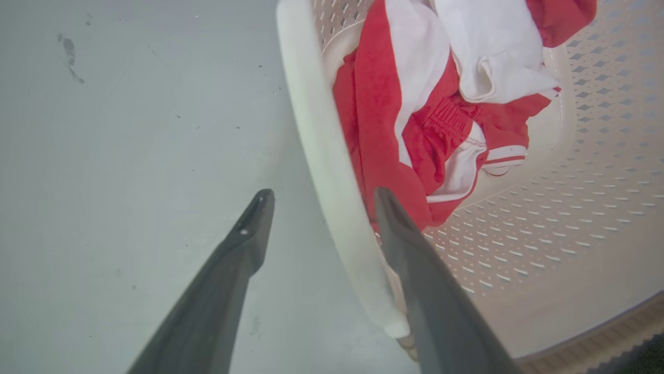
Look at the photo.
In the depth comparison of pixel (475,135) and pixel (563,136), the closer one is pixel (475,135).
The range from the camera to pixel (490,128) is 216 millimeters.
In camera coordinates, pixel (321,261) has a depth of 258 millimeters.
